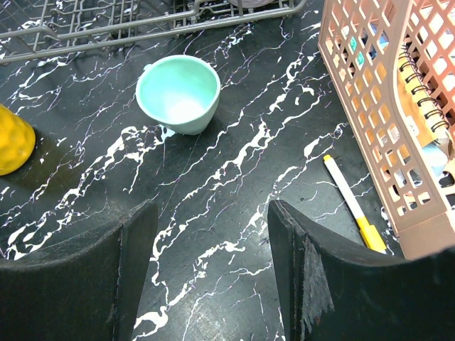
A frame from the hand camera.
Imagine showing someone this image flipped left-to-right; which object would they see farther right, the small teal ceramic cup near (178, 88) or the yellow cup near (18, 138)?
the yellow cup
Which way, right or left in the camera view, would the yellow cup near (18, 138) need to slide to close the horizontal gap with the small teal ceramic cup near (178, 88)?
right
